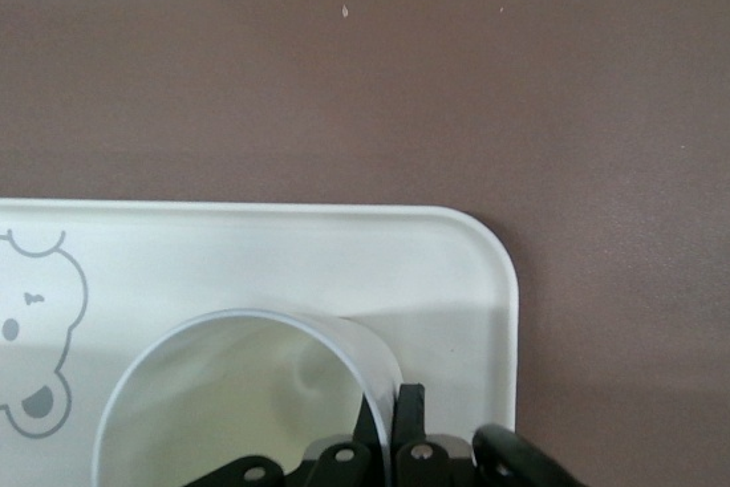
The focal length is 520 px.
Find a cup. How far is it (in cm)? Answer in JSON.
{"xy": [236, 384], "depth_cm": 18.6}
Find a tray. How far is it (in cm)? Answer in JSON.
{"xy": [98, 274], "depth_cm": 22.2}
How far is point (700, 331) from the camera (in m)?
0.19
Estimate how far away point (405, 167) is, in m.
0.21
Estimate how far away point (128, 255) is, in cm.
22.0
